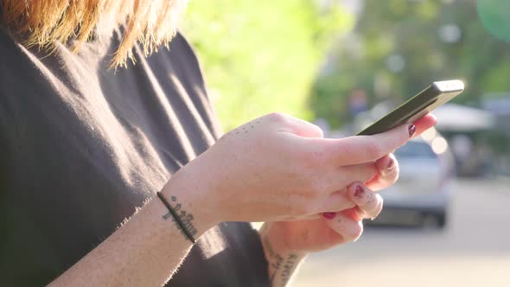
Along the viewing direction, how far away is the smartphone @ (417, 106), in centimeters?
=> 81.0 centimeters
